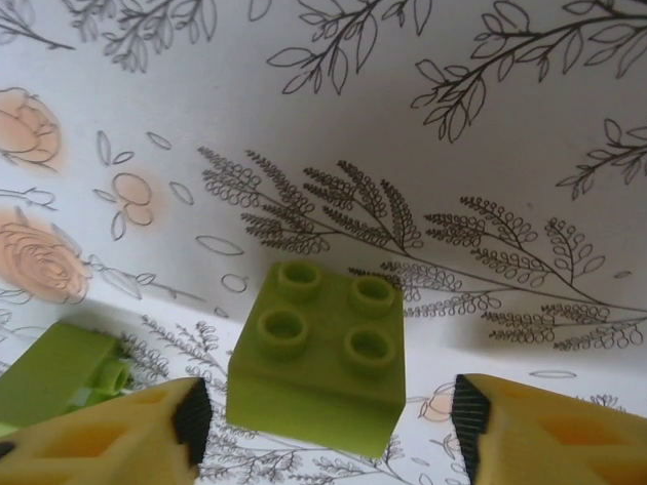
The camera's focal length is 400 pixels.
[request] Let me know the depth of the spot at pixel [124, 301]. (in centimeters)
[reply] Roughly 11.1 cm from the viewpoint.
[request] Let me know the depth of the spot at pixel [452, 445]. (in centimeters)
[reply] Roughly 12.4 cm from the viewpoint.
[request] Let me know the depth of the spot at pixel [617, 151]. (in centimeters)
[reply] Roughly 7.1 cm from the viewpoint.
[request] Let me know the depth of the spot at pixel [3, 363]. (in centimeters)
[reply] Roughly 13.6 cm from the viewpoint.
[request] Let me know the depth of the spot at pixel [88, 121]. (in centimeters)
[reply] Roughly 8.3 cm from the viewpoint.
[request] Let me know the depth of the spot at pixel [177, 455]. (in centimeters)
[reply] Roughly 7.4 cm from the viewpoint.
